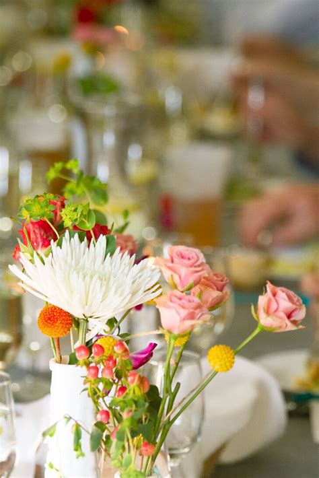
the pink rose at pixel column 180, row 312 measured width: 0.037 m
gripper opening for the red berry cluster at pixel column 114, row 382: 0.040 m
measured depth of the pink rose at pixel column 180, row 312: 0.957 m
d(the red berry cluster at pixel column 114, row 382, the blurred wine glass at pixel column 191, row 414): 0.232 m
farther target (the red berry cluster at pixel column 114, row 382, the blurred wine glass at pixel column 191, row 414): the blurred wine glass
